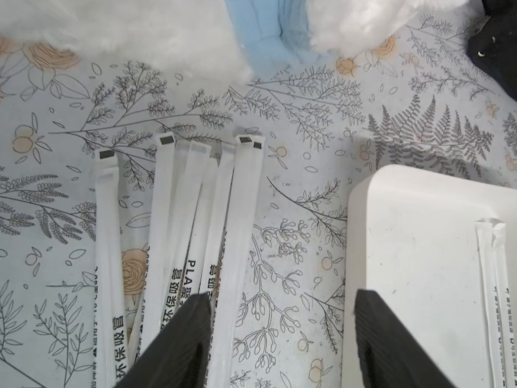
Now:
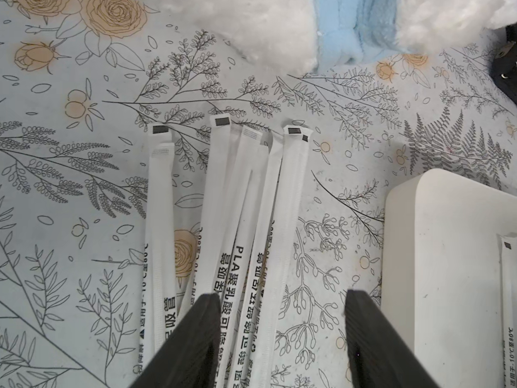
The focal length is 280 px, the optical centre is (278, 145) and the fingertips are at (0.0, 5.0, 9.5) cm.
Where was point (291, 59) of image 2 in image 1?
[222, 73]
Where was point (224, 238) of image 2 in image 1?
[175, 254]
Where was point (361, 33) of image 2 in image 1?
[288, 39]
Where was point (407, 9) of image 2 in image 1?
[315, 15]
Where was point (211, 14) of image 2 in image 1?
[112, 48]
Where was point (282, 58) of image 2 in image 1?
[211, 73]
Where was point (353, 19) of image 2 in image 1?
[276, 27]
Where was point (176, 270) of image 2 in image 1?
[126, 289]
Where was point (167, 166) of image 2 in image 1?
[112, 190]
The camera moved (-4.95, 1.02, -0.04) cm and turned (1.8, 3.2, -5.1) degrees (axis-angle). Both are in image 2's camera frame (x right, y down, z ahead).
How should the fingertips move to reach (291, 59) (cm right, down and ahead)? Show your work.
In image 1: (222, 73)
Lens distortion: small
Without the rotation = (222, 73) rotated by (-1.8, -3.2, 5.1) degrees = (212, 76)
Parallax in x = 212 - 291 = -79 px
Pixels from centre = 212 - 278 = -66 px
Depth = (focal length * move right - pixels from centre * move ahead) / parallax = (280 * (-4.95) - (-66) * (-0.04)) / (-79) = (-1386 - 2.64) / (-79) = -1388.64 / (-79) = 17.6 cm
Right of the camera ≈ 0.8 cm
Down from the camera ≈ -5.0 cm
Offset = (right, down, depth) - fingertips = (0.8, -5.0, 17.6) - (0.0, 5.0, 9.5) = (0.8, -10.0, 8.1) cm
Between the fingers? no
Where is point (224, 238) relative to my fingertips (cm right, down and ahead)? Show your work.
In image 1: (175, 254)
Lens distortion: small
Without the rotation = (175, 254) rotated by (-1.8, -3.2, 5.1) degrees = (145, 256)
Parallax in x = 145 - 224 = -79 px
Pixels from centre = 145 - 278 = -133 px
Depth = (focal length * move right - pixels from centre * move ahead) / parallax = (280 * (-4.95) - (-133) * (-0.04)) / (-79) = (-1386 - 5.32) / (-79) = -1391.32 / (-79) = 17.6 cm
Right of the camera ≈ -3.4 cm
Down from the camera ≈ 5.5 cm
Offset = (right, down, depth) - fingertips = (-3.4, 5.5, 17.6) - (0.0, 5.0, 9.5) = (-3.4, 0.5, 8.1) cm
Between the fingers? no
